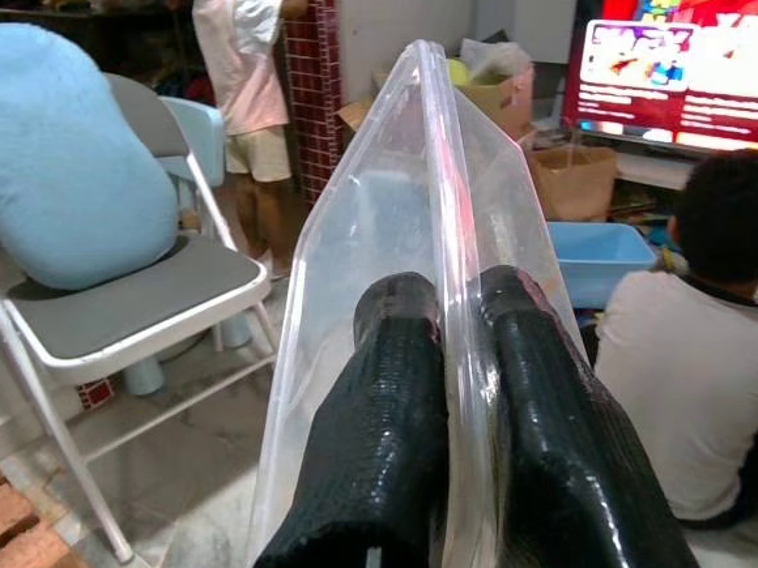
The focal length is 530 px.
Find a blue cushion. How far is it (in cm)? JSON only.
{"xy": [86, 209], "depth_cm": 91.8}
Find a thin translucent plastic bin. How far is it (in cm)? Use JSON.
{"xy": [391, 208], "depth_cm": 15.8}
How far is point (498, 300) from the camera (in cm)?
8.2
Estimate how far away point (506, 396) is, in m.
0.066
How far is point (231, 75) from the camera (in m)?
1.473
